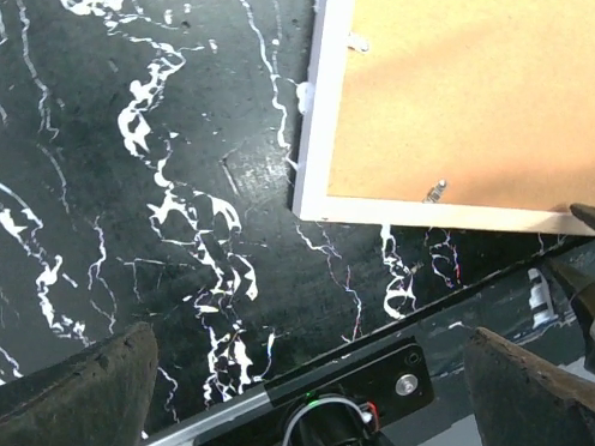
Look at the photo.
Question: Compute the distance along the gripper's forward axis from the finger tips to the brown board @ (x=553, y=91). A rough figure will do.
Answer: 25 cm.

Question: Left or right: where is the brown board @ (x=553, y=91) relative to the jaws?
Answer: Right.

